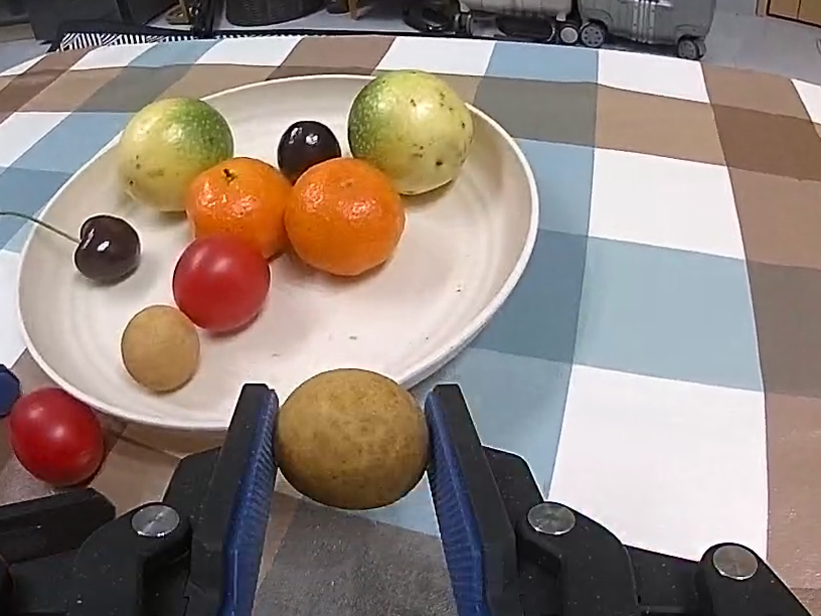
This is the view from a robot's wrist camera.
At a 20mm opening, is the red cherry tomato near (221,277) too wide for the gripper fingers? Answer in JSON. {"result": true}
Left or right: which way does the red cherry tomato near (221,277) travel to reach the cream plate near (412,313) in this shot? Answer in JSON. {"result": "right"}
